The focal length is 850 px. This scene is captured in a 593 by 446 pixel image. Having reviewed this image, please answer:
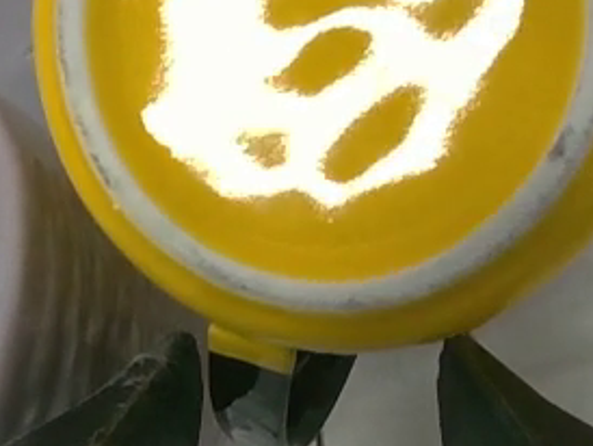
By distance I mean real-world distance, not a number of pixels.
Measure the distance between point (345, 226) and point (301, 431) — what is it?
6.5 cm

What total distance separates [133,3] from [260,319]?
0.044 meters

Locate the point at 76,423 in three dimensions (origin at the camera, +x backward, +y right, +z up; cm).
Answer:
(-10.1, -2.6, -2.4)

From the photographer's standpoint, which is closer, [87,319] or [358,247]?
[358,247]

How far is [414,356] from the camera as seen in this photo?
22.9 centimetres

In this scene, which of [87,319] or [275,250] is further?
[87,319]

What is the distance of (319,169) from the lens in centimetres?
10.3

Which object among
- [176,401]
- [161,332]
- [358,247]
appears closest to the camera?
[358,247]

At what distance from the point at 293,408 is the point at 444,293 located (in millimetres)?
51

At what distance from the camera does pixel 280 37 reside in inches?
4.15

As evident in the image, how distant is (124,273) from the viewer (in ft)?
0.486

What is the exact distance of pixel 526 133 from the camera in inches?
3.75

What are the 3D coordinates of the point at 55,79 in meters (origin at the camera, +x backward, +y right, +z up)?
(-0.113, -0.032, 0.019)

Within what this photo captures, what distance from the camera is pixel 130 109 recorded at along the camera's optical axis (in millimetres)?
110

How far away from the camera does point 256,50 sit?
0.348 feet

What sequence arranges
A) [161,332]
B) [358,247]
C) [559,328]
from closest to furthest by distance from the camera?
[358,247] < [161,332] < [559,328]

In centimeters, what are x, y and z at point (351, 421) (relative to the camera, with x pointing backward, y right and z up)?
(-23.0, 1.5, -5.5)

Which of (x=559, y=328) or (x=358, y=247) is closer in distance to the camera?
(x=358, y=247)

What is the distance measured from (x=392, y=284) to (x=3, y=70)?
185mm

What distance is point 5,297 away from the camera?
0.401 ft

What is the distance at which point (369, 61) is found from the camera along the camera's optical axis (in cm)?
10.2
